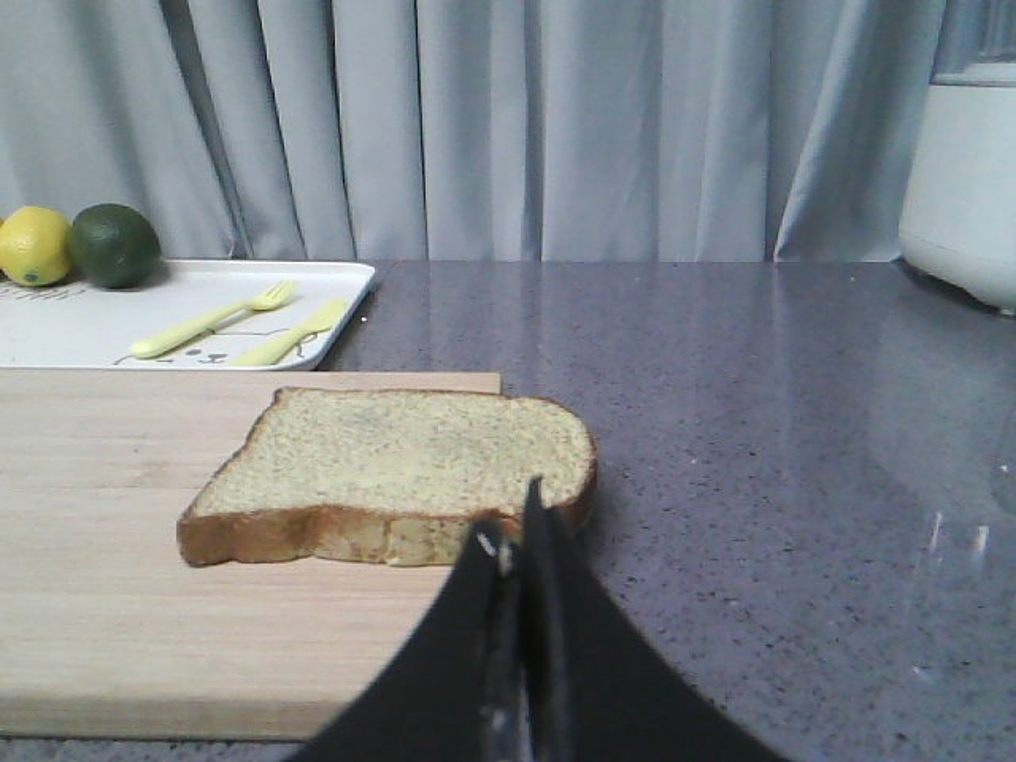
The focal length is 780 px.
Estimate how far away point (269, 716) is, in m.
0.213
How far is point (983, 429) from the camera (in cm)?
41.2
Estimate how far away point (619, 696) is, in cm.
7.0
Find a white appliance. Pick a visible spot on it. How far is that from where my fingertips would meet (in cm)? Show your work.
Where the fingertips would meet: pixel (523, 577), depth ≈ 11.7 cm
White appliance: pixel (961, 159), depth ≈ 58.4 cm
Ahead = object depth - fingertip depth = 58.4 - 11.7 = 46.7 cm
Right of the fingertips ≈ 33.6 cm
Down from the fingertips ≈ -18.2 cm
Straight-line distance = √(ahead² + right² + down²) = √(46.7² + 33.6² + (-18.2)²) = 60.3 cm
